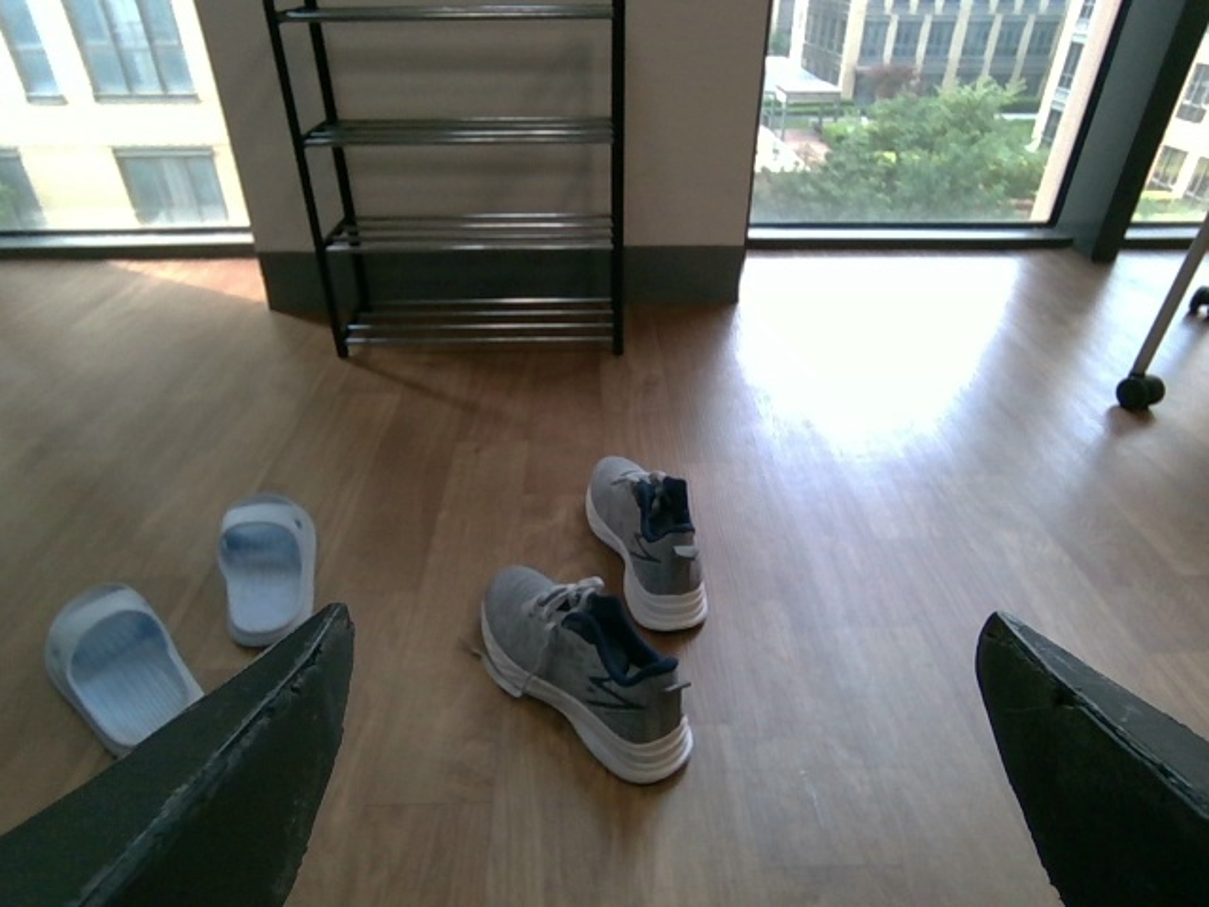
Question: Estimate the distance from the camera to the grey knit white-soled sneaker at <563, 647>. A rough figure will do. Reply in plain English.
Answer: I'd estimate 26 in.

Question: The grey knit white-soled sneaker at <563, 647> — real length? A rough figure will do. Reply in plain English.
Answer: I'd say 10 in.

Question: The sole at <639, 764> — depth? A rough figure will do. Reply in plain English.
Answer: 25 in from the camera.

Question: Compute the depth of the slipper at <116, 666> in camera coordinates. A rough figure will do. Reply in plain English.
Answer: I'd say 27 in.

